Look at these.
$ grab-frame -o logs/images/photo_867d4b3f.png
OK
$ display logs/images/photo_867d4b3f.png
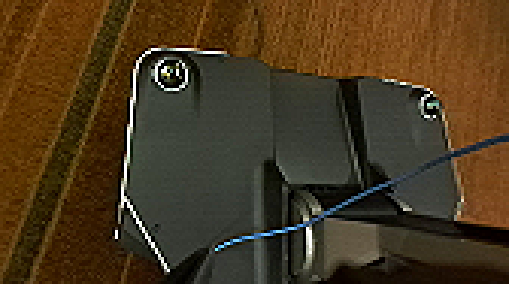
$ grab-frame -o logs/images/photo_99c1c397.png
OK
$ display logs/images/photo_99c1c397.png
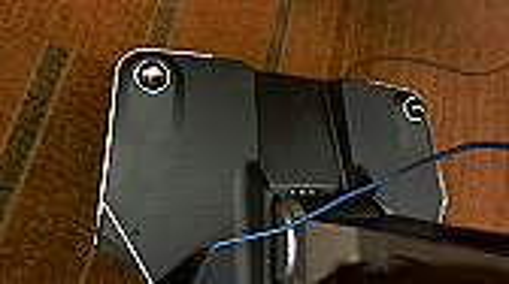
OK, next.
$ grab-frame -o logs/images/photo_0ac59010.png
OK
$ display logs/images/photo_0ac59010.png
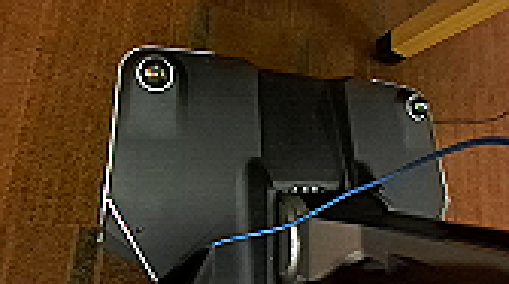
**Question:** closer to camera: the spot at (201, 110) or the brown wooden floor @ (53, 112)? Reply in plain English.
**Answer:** The closer one is the spot at (201, 110).

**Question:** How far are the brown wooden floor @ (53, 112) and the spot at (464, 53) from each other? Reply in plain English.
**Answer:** I'd say 57.8 inches.

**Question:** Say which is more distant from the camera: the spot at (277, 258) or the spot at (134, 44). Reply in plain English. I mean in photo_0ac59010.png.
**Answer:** That's the spot at (134, 44).

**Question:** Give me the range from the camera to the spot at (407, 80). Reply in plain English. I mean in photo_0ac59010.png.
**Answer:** The camera is 40.1 inches from the spot at (407, 80).

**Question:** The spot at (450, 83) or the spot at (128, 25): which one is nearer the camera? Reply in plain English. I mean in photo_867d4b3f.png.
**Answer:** The spot at (128, 25), it seems.

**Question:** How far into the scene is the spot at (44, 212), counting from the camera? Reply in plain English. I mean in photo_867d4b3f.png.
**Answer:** 23.8 inches or so.

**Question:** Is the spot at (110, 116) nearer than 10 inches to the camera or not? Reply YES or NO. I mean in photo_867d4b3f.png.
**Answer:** NO

